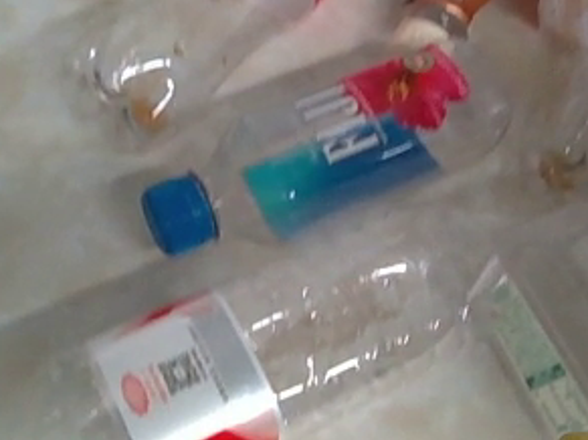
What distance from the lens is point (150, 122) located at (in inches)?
13.53

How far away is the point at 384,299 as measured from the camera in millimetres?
355

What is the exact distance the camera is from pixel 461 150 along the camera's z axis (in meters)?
0.36

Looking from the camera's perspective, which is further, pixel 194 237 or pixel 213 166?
pixel 213 166

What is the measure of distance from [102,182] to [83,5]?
4.17 inches

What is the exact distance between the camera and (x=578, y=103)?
40.1 cm

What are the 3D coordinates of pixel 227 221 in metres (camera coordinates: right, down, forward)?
(-0.030, 0.000, 0.358)

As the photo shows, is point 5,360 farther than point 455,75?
No

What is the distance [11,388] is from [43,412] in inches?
0.64

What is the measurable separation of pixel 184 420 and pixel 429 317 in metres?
0.14

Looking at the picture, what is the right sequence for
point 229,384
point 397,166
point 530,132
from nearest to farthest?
point 229,384
point 397,166
point 530,132

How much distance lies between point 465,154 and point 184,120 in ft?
0.42

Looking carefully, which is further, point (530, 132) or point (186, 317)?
point (530, 132)

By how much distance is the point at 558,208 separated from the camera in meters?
0.39

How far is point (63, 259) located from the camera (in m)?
0.34

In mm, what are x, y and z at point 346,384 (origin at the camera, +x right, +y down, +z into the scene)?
(21, 68, 335)

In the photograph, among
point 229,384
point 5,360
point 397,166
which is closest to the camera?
point 229,384

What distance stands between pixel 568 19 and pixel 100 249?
0.842 ft

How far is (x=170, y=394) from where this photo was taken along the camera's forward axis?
258 mm

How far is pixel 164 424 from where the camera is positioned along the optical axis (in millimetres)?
255

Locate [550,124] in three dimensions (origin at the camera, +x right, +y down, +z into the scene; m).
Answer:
(0.129, -0.048, 0.404)

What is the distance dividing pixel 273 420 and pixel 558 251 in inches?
7.08

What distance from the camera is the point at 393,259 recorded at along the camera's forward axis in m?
0.36
